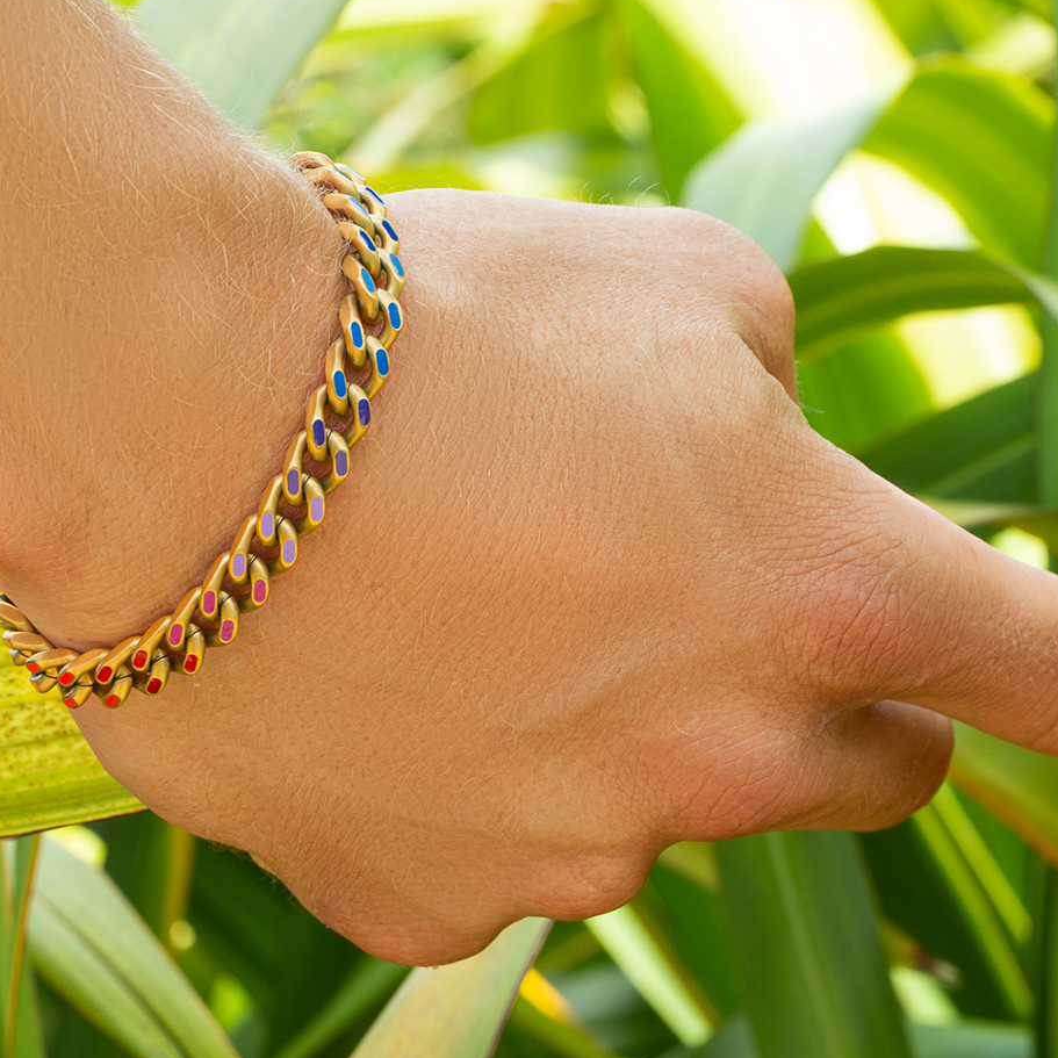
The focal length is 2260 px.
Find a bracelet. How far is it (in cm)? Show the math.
Location: (285, 489)
Endpoints: (108, 705), (395, 232)
Span in the image = sqrt((395 - 108)^2 + (705 - 232)^2) = 553 px
True span ≈ 6.3 cm
Distance from the camera = focal length * true span / span in the image = 2260 * 6.3 / 553 = 25.7 cm
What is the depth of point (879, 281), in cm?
34.6
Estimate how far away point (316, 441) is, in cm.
25.3
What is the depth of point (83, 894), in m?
0.335
